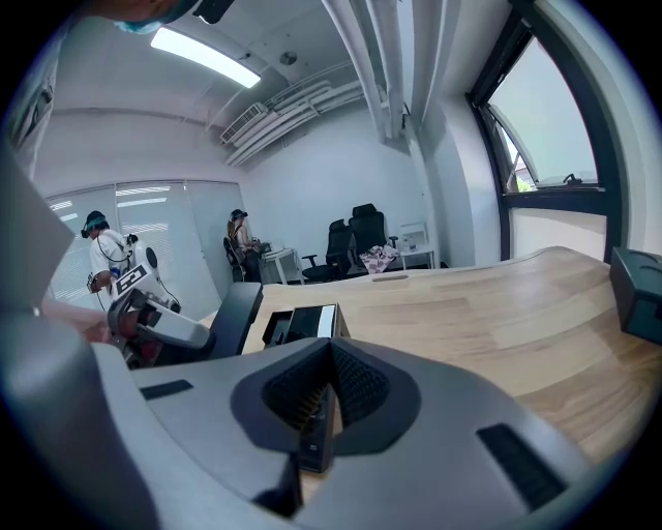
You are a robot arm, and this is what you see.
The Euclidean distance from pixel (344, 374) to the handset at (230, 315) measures 0.16 m.
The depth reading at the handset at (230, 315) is 0.17 m.
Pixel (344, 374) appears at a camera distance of 0.09 m.
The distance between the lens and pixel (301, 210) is 2.63 m.
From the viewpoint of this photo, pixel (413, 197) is 1.98 m away.
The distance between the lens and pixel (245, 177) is 2.87 m.
